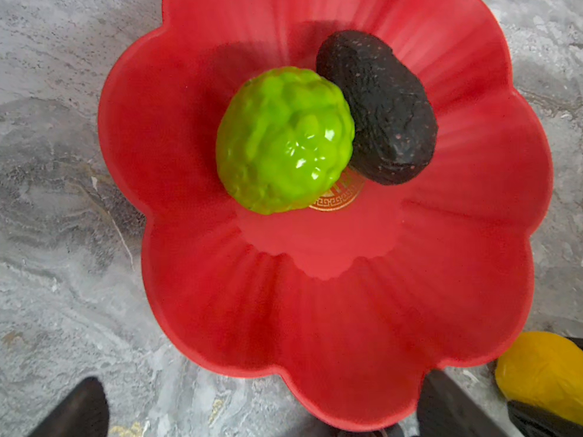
Operator: Which way would a fan aimed from the dark avocado located at (393, 117) at the bumpy green ball located at (283, 149) push the air, left or right as seen by the camera?
Robot: left
Operator: If the dark avocado located at (393, 117) and the bumpy green ball located at (283, 149) swapped places, which way would the bumpy green ball located at (283, 149) have to move across the image, left or right?
Robot: right
